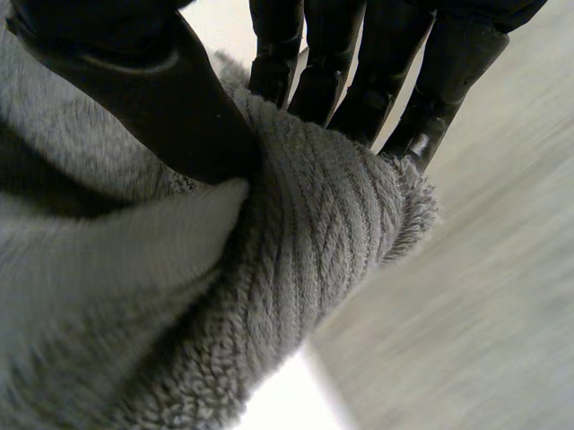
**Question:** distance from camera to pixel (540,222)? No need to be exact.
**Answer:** 57 cm

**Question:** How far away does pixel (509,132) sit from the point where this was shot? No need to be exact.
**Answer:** 63 cm

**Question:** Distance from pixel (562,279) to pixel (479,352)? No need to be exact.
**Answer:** 17 cm

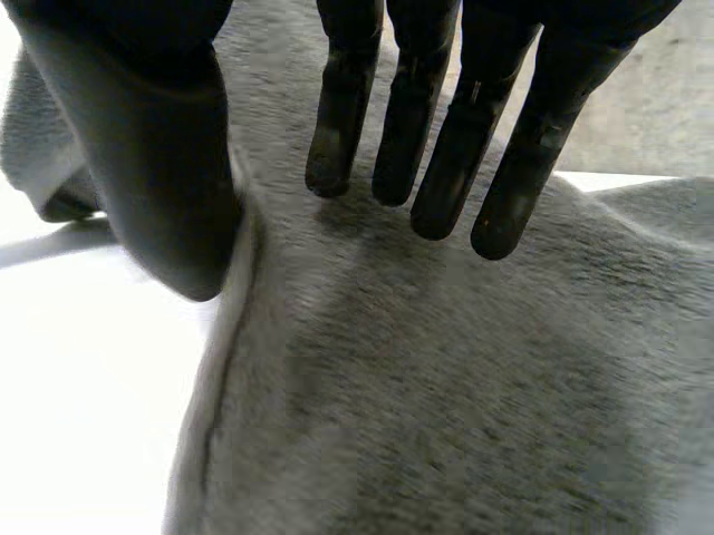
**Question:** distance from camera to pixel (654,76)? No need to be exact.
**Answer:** 57 cm

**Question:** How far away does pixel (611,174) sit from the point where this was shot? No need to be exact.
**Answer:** 62 cm

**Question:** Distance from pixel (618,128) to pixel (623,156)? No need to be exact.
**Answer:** 4 cm

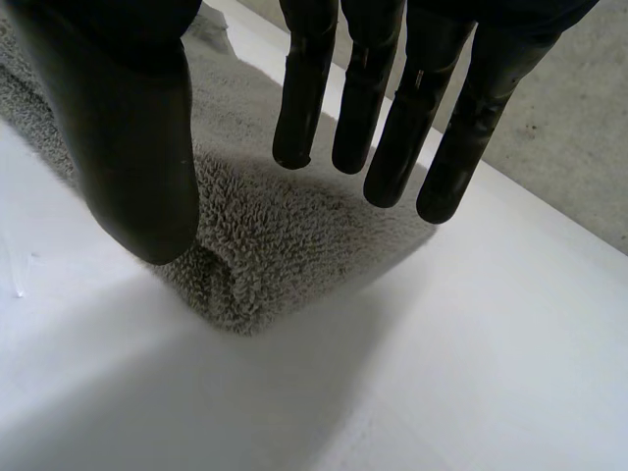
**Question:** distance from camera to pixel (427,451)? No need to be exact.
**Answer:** 18 cm

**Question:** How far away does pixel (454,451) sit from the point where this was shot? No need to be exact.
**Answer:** 19 cm

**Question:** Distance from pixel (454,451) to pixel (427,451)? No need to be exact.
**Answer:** 2 cm

